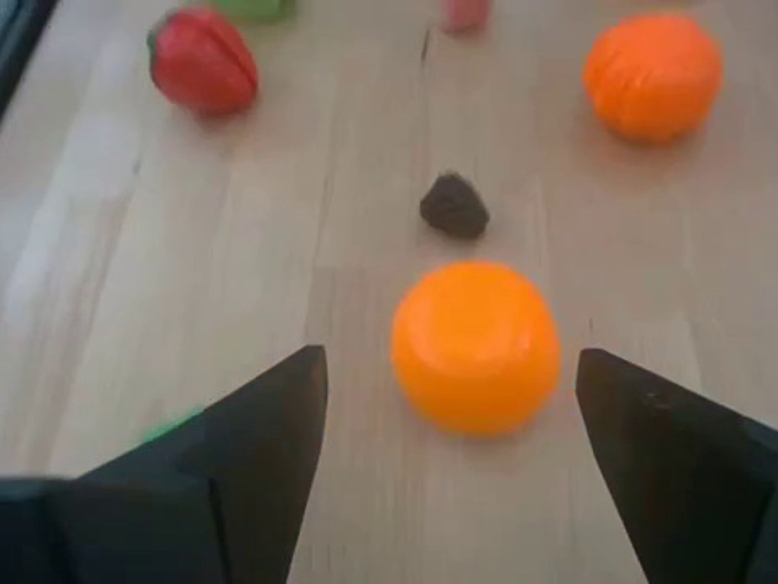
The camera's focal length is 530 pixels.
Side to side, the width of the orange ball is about 5.0 cm.
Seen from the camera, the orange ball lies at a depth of 14.5 cm.
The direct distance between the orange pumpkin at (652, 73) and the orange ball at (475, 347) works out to 13.1 cm.
